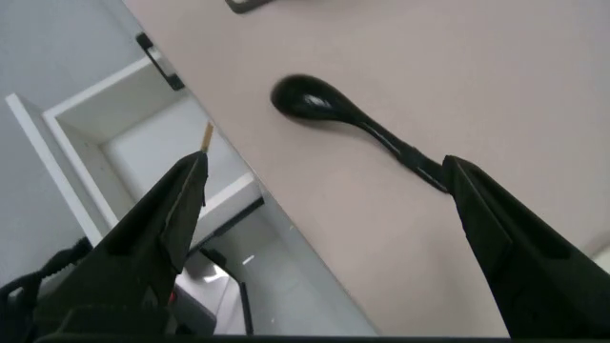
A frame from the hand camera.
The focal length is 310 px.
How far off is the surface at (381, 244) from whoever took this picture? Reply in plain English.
Looking through the camera, the surface at (381, 244) is about 24.7 centimetres away.
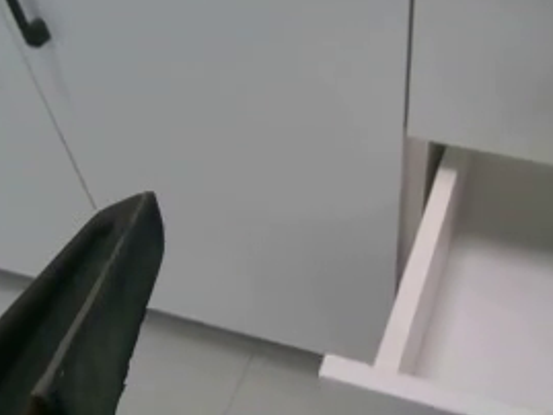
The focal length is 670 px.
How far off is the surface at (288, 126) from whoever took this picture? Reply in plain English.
Looking through the camera, the surface at (288, 126) is about 63.3 centimetres away.
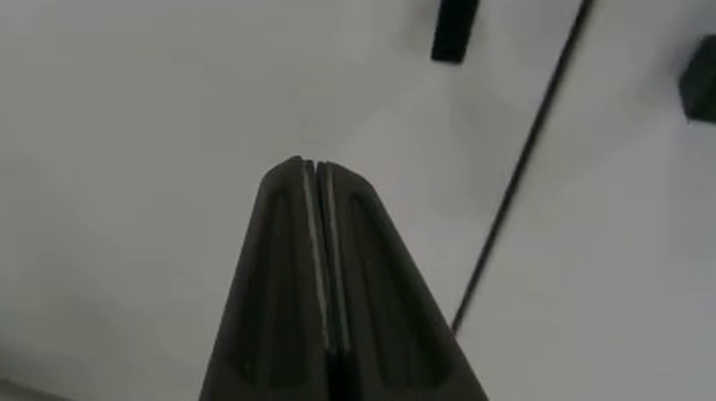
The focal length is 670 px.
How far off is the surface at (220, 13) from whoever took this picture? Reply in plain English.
Looking through the camera, the surface at (220, 13) is about 25.2 centimetres away.
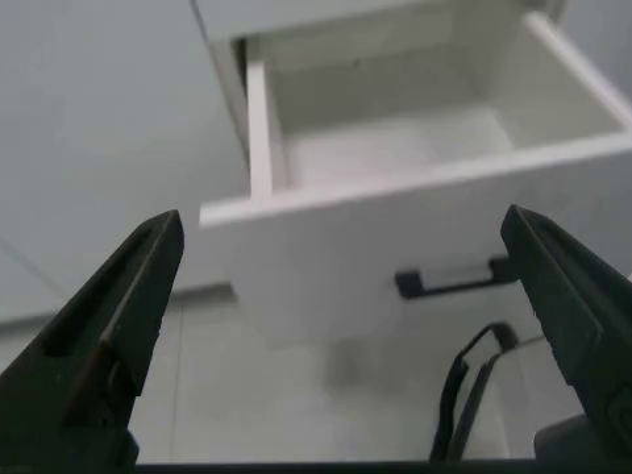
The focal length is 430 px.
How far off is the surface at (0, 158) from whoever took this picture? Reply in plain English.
Looking through the camera, the surface at (0, 158) is about 51.0 centimetres away.
